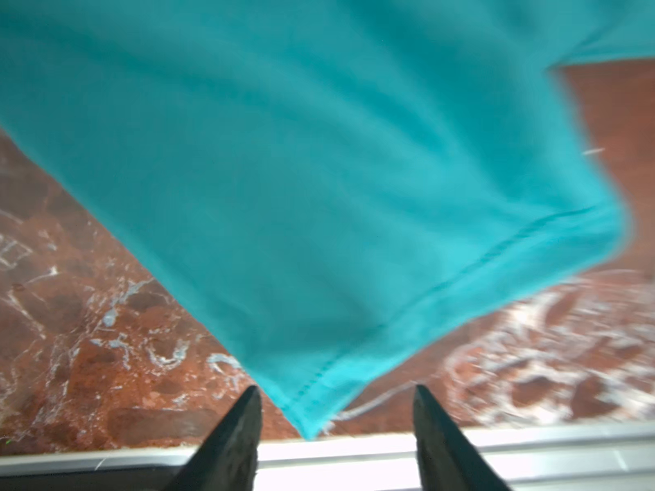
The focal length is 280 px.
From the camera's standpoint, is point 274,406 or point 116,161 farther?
point 274,406

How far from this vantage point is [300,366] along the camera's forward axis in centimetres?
11.6

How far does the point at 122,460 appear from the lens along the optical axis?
139 mm

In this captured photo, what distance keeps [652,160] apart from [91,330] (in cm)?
22.2

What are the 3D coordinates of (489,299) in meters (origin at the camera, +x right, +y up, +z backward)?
(0.064, -0.020, -0.107)

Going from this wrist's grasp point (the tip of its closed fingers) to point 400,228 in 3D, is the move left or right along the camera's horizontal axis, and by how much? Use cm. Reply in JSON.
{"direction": "right", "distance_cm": 2.5}

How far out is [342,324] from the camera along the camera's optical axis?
0.111 m

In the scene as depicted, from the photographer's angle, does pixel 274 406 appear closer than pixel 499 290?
No

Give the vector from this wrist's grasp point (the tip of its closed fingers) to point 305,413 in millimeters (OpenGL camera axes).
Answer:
(-11, -17, -25)

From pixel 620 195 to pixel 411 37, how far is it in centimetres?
9.8

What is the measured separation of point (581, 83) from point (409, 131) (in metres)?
0.058

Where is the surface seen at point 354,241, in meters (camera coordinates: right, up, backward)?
(0.010, 0.001, -0.100)

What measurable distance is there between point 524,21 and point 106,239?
15.0cm

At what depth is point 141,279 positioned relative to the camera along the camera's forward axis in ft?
0.346

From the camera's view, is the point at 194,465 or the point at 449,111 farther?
the point at 449,111

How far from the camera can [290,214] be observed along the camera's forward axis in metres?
0.097

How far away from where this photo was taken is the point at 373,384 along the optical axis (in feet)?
0.420

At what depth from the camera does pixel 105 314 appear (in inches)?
4.33

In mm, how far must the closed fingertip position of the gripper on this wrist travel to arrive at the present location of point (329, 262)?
45

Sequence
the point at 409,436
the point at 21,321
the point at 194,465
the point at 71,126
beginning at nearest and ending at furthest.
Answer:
the point at 194,465 < the point at 71,126 < the point at 21,321 < the point at 409,436

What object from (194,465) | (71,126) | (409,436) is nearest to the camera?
(194,465)

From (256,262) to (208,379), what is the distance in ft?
0.196

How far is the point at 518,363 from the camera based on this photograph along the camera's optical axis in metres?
0.128

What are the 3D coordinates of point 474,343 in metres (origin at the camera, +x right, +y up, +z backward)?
(0.067, -0.041, -0.123)

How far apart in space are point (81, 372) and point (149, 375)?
2.7cm

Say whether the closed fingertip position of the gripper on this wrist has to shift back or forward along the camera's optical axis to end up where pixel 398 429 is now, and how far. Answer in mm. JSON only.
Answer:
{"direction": "forward", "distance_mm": 46}

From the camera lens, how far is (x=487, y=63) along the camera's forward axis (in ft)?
0.267
